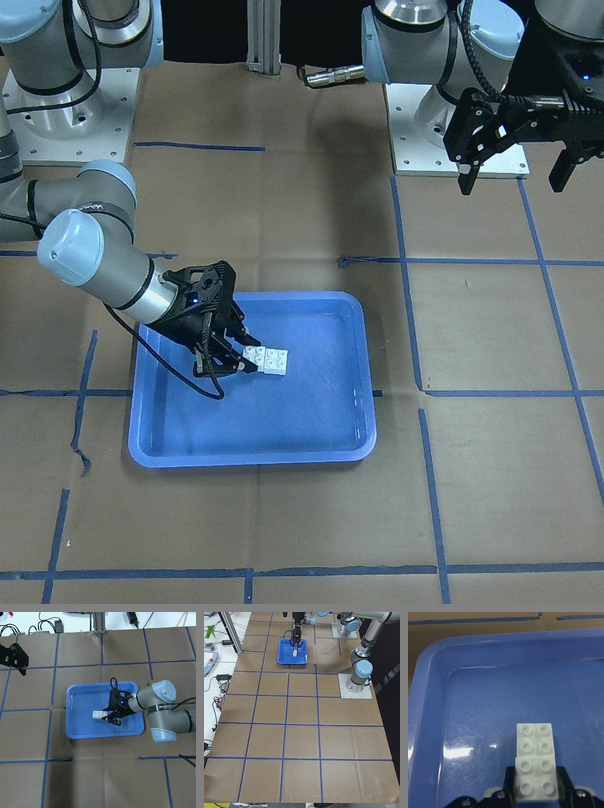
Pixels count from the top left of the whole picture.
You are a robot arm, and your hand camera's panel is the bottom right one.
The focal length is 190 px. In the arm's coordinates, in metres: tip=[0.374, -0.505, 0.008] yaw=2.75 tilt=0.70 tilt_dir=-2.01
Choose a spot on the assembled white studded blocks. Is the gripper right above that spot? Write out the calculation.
Assembled white studded blocks: pixel (534, 743)
Spot straight below the gripper: (536, 779)
Offset right in the picture ≈ -0.001 m
Offset up in the picture ≈ 0.027 m
Picture right, in the arm's axes = (cos(yaw), sin(yaw)) = (cos(2.75), sin(2.75)) = (-0.924, 0.382)
Picture up, in the arm's axes = (-sin(yaw), cos(yaw)) = (-0.382, -0.924)
Move = offset right * picture right + offset up * picture up = -0.001 * (-0.924, 0.382) + 0.027 * (-0.382, -0.924) = (-0.009, -0.025) m
Goal = tip + move = (0.374, -0.505) + (-0.009, -0.025) = (0.365, -0.530) m
Distance to move = sqrt((-0.009)^2 + (-0.025)^2) = 0.027 m
Lined up (within 0.02 m)? 0.027 >= 0.02, so no
